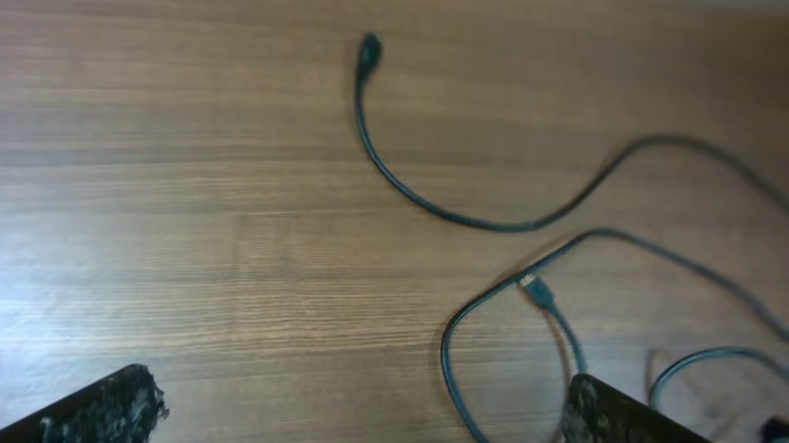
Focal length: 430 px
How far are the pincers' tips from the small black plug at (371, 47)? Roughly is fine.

~0.36 m

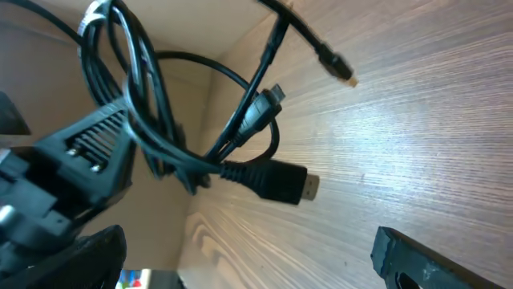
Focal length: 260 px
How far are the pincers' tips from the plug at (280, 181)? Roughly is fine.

~0.05 m

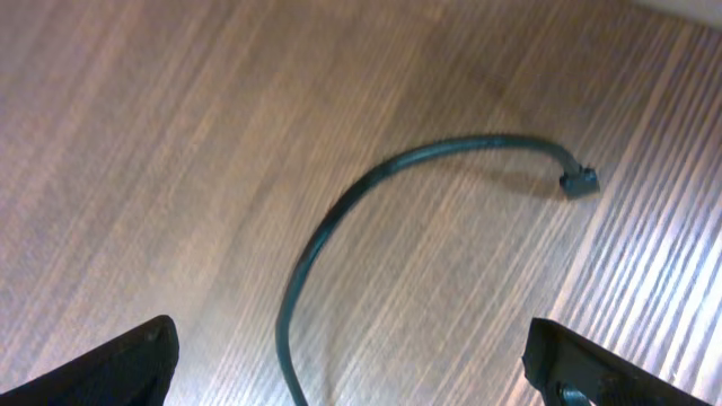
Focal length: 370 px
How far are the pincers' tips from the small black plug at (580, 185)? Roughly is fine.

~0.16 m

